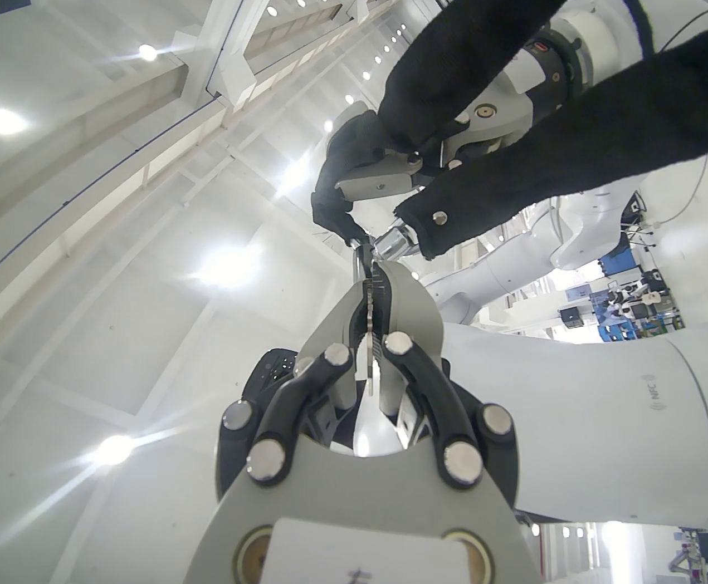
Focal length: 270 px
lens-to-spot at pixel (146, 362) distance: 2.76 meters.
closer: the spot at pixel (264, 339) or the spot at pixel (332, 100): The spot at pixel (264, 339).
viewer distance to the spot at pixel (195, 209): 3.35 meters.
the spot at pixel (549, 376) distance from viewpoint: 0.32 meters.
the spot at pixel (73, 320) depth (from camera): 2.57 meters.
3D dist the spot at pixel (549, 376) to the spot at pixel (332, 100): 5.81 meters.
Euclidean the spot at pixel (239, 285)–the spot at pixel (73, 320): 1.67 meters.
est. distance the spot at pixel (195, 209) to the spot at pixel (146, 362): 1.89 meters.
